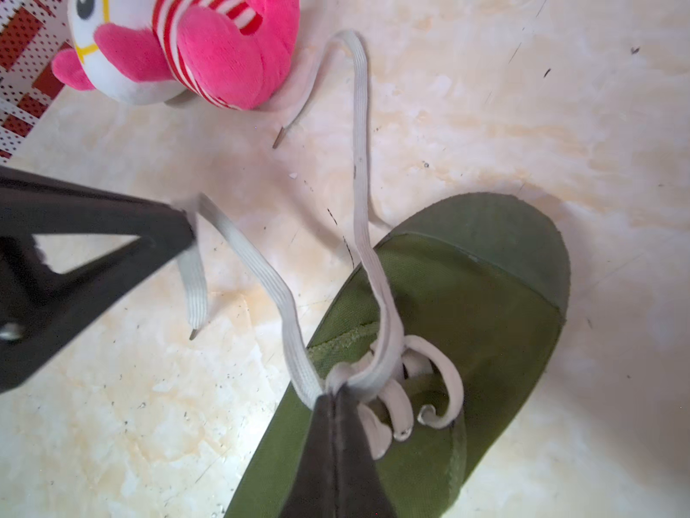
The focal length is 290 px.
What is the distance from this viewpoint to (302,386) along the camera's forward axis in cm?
10.8

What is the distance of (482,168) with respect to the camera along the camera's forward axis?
19.5 centimetres

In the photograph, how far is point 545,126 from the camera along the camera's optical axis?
0.631 feet

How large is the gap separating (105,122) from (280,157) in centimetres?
22.4

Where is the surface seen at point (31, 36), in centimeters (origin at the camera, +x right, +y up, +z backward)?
(-37.6, 24.7, -32.5)

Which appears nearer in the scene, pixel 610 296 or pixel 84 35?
pixel 610 296

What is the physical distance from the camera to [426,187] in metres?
0.201

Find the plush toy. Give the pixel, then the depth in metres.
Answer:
[207, 45], 0.165 metres

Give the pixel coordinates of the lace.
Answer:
(358, 157)

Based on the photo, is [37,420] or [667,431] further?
[37,420]

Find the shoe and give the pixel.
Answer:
(453, 314)

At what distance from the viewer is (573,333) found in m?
0.165

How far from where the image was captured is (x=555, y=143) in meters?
0.189

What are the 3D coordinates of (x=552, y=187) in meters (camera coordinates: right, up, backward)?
(0.126, 0.041, -0.183)

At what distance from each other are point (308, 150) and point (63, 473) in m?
0.307

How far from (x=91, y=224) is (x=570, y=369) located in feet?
0.769

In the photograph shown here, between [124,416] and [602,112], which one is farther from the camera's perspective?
[124,416]

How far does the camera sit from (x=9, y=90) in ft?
1.091

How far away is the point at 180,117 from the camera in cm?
27.1

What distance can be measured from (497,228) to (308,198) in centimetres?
12.8
